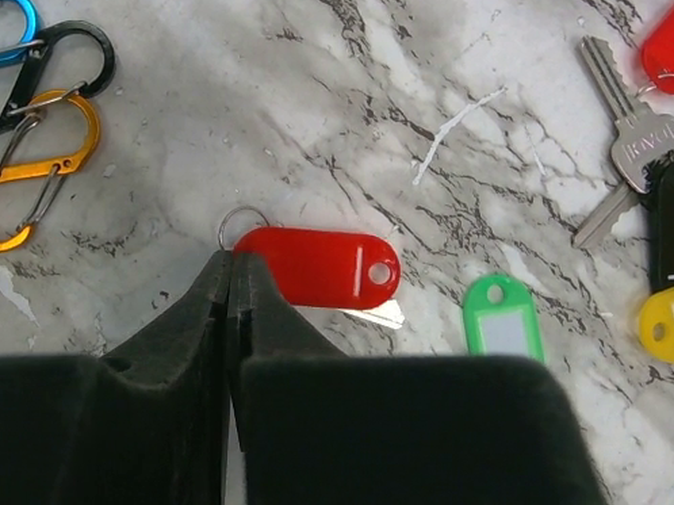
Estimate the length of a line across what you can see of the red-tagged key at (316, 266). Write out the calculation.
Physical span ≈ 2.2 cm
Edge pixels: (313, 306), (319, 231)
Span in pixels = √((319 − 313)² + (306 − 231)²) = 75 px
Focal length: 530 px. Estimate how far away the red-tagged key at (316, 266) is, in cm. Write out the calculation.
Depth = focal length × physical span / span in pixels = 530 × 2.2 / 75 = 15.5 cm
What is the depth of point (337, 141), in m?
0.162
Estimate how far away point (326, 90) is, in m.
0.163
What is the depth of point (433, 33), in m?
0.167
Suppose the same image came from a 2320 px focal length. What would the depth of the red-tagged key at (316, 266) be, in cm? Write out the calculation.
Depth = focal length × physical span / span in pixels = 2320 × 2.2 / 75 = 68.1 cm
